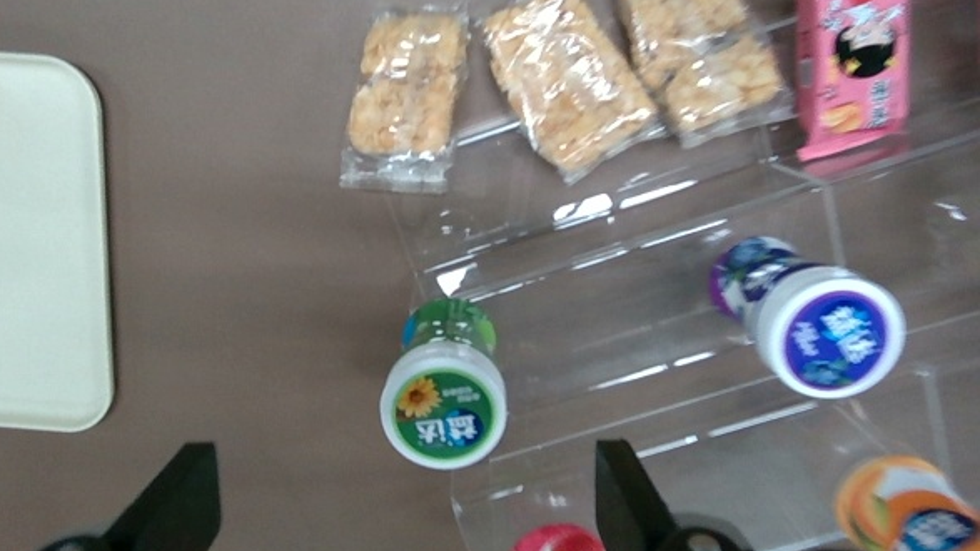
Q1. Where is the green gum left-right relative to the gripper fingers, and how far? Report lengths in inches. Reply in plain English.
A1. Should be 0.3 inches right.

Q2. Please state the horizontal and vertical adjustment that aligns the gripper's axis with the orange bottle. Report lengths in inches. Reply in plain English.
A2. Approximately 7.8 inches right and 3.3 inches down.

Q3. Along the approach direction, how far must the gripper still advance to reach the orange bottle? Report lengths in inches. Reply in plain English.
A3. 3.8 inches along the approach axis.

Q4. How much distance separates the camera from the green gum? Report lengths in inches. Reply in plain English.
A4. The green gum sits about 10.9 inches away.

